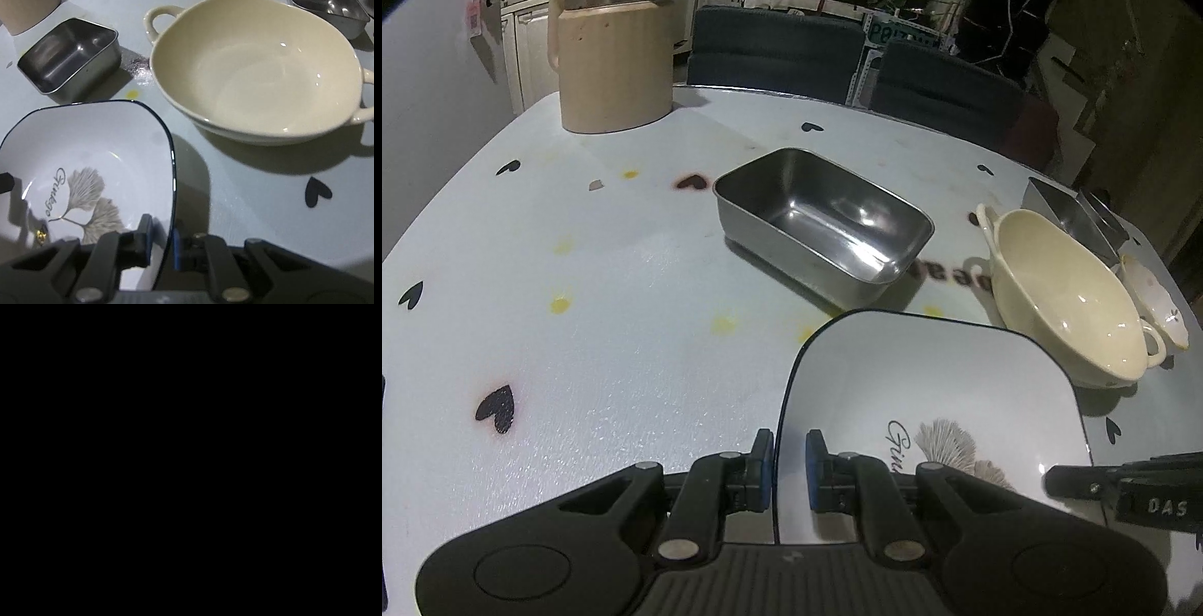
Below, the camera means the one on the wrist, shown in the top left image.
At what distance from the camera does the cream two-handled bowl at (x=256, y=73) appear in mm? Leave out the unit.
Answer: 237
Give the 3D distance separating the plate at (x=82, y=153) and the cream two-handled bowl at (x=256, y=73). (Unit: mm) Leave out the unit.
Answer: 182
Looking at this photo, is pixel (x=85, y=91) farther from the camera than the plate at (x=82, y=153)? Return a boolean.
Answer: True
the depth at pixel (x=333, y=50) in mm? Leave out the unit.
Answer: 182
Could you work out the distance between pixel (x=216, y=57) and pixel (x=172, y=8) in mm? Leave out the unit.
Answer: 68
